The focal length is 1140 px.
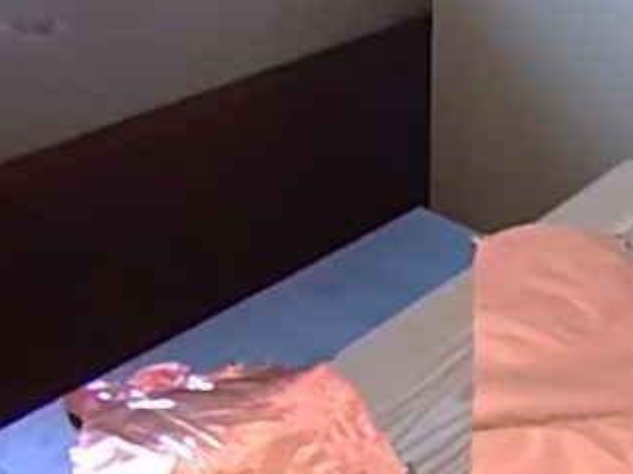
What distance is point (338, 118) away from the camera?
1.246m

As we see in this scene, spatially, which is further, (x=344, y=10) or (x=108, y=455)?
(x=344, y=10)

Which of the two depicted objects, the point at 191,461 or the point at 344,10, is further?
the point at 344,10

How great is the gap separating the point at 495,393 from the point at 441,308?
0.101 metres

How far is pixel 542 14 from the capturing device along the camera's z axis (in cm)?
123.7

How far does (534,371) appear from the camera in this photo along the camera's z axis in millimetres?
725

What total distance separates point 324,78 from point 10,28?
0.303 m

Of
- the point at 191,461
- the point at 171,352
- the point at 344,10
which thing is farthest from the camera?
the point at 344,10

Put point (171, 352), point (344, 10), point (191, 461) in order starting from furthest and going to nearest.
1. point (344, 10)
2. point (171, 352)
3. point (191, 461)

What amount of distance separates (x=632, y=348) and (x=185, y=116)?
551mm

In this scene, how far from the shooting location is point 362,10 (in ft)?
4.704

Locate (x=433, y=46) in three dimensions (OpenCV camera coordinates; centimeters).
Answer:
(12.7, -20.4, 123.4)

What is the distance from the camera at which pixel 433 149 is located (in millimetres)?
1293

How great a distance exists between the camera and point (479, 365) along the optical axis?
727mm

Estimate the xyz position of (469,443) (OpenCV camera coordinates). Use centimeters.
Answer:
(9.0, 12.3, 66.8)

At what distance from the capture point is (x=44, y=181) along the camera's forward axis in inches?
38.05

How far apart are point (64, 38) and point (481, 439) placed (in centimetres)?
69.6

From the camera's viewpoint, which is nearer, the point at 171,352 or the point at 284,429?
the point at 284,429

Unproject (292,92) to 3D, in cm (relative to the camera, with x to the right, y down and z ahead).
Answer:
(-2.2, -14.7, 119.6)

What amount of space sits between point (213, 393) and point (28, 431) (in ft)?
0.364

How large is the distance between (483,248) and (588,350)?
13.4 centimetres

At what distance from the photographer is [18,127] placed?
1.224 meters

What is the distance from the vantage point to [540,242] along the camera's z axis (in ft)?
2.755
